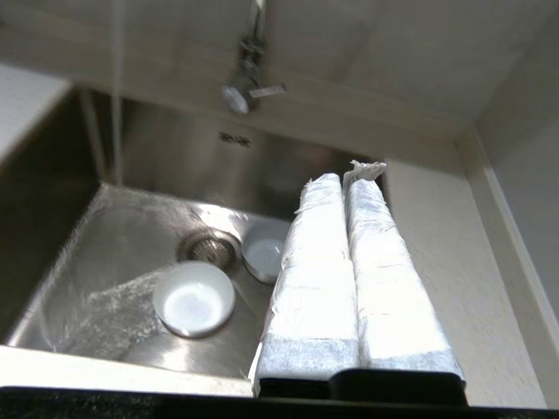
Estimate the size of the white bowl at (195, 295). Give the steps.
True size ≈ 12.3 cm
Opposite edges: (161, 320), (226, 275)
Size in pixels = √((226 − 161)² + (320 − 275)²) = 79 px
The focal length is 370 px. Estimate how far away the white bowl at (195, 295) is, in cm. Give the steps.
Distance = focal length × true size ÷ size in pixels = 370 × 12.3 ÷ 79 = 57.6 cm
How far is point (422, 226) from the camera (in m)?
0.545
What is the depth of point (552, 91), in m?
0.534
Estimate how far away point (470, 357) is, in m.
0.417
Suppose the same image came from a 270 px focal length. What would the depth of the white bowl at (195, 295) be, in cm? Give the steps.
Distance = focal length × true size ÷ size in pixels = 270 × 12.3 ÷ 79 = 42.0 cm
